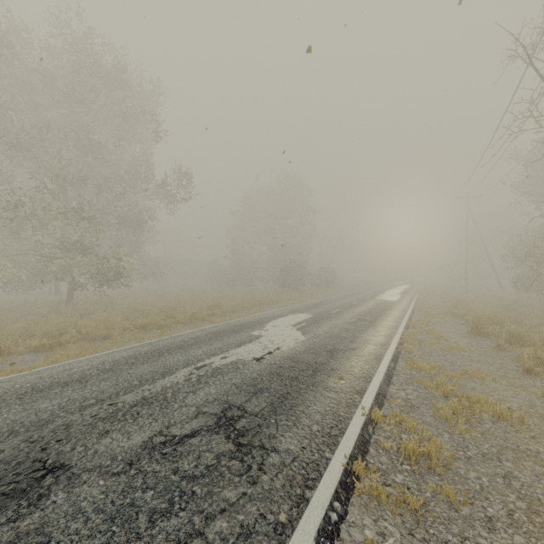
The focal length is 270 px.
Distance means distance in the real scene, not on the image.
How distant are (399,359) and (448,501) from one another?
194 inches

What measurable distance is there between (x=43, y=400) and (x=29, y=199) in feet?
43.5

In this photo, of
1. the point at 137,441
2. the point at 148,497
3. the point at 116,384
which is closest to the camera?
the point at 148,497

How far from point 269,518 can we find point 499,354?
356 inches

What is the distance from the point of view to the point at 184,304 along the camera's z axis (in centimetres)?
2069

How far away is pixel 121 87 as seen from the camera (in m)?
16.1

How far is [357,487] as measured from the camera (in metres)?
3.13

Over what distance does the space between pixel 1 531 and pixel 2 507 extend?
319 mm

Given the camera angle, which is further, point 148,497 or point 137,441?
point 137,441

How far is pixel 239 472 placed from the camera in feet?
10.3

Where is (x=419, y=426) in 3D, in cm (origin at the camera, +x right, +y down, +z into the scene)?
(241, 252, 445)

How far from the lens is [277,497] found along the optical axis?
2820 mm

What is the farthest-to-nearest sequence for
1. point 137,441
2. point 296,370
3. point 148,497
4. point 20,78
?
1. point 20,78
2. point 296,370
3. point 137,441
4. point 148,497

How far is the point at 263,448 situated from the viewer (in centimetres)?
356

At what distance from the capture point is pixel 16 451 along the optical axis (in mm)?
3377

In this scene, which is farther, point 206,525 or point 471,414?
point 471,414

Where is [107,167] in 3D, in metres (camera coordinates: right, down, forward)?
(-11.13, -7.10, 18.41)

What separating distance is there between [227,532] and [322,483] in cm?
114

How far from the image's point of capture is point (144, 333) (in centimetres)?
1116

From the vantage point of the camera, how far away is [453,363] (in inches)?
296

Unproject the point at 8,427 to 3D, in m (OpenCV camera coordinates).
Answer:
(-3.79, 2.24, 3.90)

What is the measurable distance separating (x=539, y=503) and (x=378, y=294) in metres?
25.2
